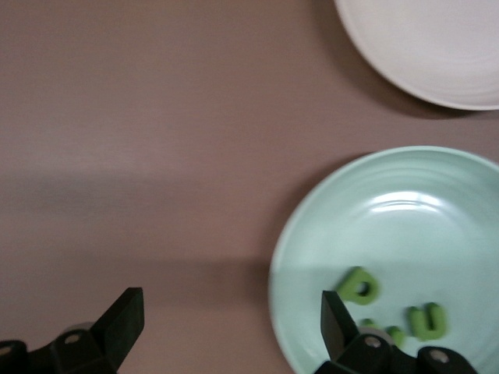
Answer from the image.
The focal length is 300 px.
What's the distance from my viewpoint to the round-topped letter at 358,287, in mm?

220 millimetres

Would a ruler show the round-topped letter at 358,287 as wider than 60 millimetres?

No

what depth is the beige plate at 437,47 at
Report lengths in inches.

8.5 inches

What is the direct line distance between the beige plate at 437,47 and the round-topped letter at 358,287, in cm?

18.4 centimetres

